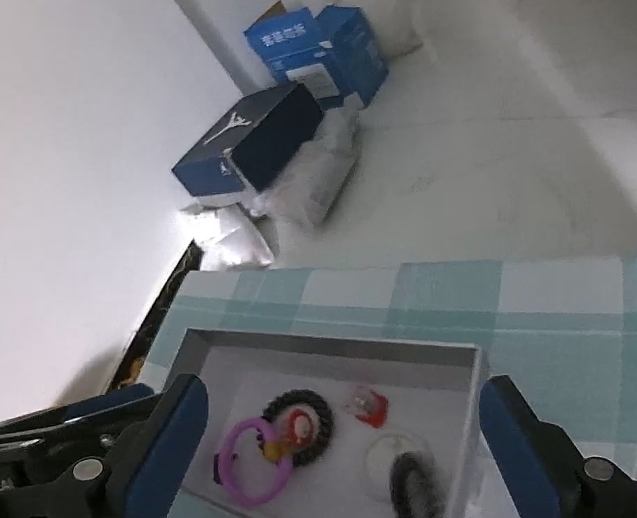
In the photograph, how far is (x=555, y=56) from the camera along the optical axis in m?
1.043

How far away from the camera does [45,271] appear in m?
0.866

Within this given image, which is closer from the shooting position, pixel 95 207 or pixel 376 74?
pixel 95 207

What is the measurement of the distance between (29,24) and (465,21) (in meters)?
1.479

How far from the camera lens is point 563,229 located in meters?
0.721

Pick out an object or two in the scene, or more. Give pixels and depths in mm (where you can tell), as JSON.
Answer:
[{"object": "clear disc", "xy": [390, 456]}, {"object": "black coil hair tie", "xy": [298, 425]}, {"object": "grey tray", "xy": [334, 342], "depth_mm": 210}, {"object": "purple ring", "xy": [255, 461]}, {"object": "red clip", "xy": [370, 403], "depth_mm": 230}]

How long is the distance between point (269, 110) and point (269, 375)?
872mm

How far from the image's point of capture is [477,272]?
0.841ft

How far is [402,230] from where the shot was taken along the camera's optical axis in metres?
0.921

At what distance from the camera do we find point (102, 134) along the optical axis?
94.8 centimetres

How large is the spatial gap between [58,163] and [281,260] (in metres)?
0.606

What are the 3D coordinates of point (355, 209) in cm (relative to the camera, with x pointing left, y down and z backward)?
(-8.9, -11.8, -103.2)

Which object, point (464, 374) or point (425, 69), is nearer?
point (464, 374)

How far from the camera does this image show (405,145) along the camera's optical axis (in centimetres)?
109.8

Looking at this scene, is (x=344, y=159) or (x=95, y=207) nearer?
(x=95, y=207)

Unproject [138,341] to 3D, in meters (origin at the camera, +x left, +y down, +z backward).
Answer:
(0.472, 0.213, -1.041)

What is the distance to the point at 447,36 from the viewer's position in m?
1.397

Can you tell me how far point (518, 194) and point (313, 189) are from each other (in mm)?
467
